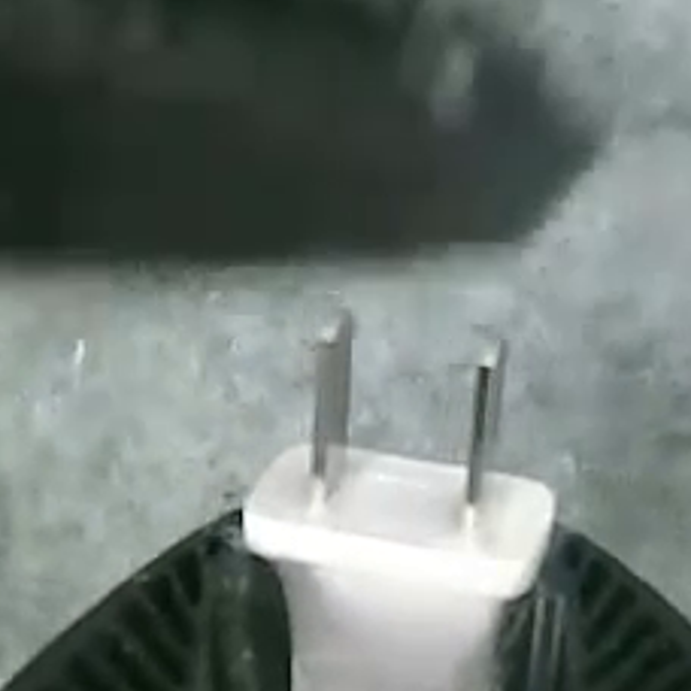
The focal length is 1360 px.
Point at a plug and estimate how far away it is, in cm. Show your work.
Position in the image: (404, 553)
Edges: (246, 536), (496, 630)
Apparent size = √((496 - 246)² + (630 - 536)²) = 267 px
Physical size ≈ 2.3 cm
Distance from the camera = focal length × physical size / apparent size = 1360 × 2.3 / 267 = 11.7 cm
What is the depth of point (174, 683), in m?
0.105
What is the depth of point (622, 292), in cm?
19.1
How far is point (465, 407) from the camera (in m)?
0.192
